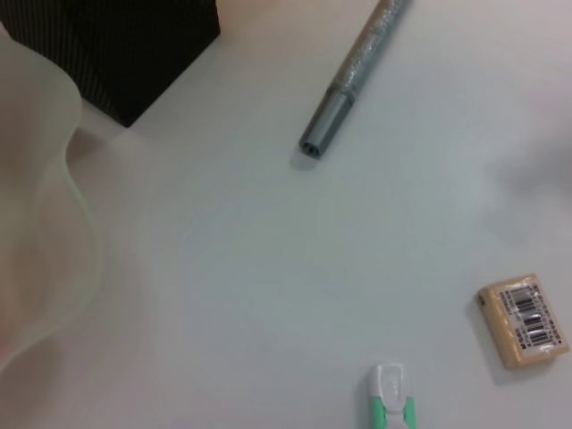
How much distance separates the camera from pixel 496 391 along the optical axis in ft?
0.691

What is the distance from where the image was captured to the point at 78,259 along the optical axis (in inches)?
7.41

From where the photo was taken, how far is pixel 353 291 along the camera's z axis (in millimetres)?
226

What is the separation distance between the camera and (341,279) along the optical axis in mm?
229

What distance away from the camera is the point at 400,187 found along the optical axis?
244 mm

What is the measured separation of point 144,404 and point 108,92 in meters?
0.129

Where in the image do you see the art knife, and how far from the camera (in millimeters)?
(391, 399), 200 millimeters

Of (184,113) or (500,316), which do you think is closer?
(500,316)

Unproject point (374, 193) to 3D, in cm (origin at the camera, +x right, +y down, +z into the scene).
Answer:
(4.2, -1.0, 24.3)

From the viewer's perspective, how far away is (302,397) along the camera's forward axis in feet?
0.692

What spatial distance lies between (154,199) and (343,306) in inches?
3.79

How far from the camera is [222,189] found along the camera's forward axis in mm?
246

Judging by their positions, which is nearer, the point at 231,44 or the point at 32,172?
the point at 32,172

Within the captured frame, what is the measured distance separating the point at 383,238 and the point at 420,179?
3.4 centimetres

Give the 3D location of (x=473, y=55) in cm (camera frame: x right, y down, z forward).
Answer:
(9.5, -8.0, 27.1)

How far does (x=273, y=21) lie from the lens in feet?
0.927

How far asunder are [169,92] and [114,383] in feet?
0.450
